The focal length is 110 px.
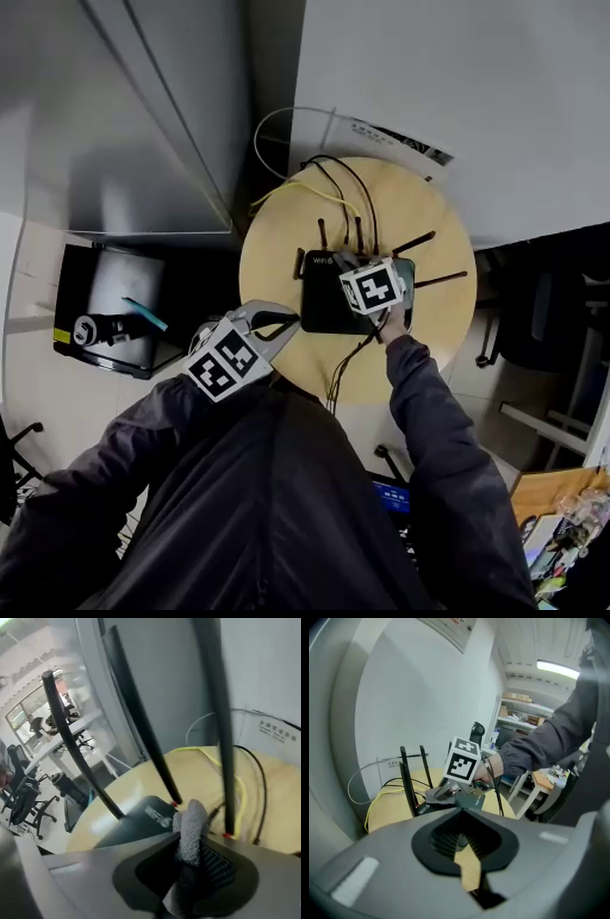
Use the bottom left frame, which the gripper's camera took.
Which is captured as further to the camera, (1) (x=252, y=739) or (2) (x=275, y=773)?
(1) (x=252, y=739)

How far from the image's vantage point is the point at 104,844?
0.13 m

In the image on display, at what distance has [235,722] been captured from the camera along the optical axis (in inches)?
10.37

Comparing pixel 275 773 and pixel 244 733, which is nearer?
pixel 275 773

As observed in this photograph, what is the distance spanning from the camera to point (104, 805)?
9.19 inches

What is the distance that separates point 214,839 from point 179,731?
40.5 cm

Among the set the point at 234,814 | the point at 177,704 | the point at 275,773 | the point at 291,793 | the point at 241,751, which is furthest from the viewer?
the point at 177,704

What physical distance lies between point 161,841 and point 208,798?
4.84 inches

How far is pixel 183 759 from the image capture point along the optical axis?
0.25m

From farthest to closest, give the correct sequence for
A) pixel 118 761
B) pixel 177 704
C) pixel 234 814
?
pixel 118 761 > pixel 177 704 > pixel 234 814

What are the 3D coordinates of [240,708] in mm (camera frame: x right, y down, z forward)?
(231, -175, 227)

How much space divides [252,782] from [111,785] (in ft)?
0.99

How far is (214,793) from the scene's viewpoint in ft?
0.55

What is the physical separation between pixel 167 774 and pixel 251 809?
0.15 meters

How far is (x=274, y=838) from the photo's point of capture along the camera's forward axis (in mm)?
77

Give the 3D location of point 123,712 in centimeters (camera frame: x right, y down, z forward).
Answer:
(-6.6, -13.0, 26.7)

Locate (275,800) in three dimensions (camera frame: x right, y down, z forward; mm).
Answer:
(202, 52, 107)

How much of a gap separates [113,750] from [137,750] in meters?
0.09

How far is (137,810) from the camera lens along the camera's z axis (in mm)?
149

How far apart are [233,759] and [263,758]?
0.24m

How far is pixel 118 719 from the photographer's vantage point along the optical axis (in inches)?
10.49

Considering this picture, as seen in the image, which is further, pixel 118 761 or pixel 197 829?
pixel 118 761

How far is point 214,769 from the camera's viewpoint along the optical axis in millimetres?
202
